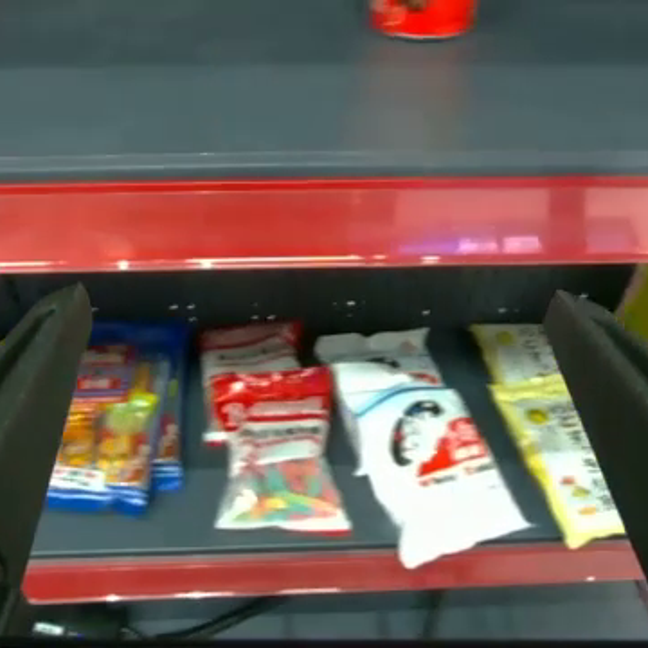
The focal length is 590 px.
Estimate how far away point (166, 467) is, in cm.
56.9
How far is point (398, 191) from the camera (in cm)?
25.9
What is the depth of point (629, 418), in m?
0.100
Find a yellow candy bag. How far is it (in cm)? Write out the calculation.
Pixel: (537, 405)
Edge pixels: (526, 384), (599, 537)
Apparent span = √((599 - 526)² + (537 - 384)²) = 170 px
Physical span ≈ 16.7 cm
Depth = focal length × physical span / apparent span = 590 × 16.7 / 170 = 58.0 cm
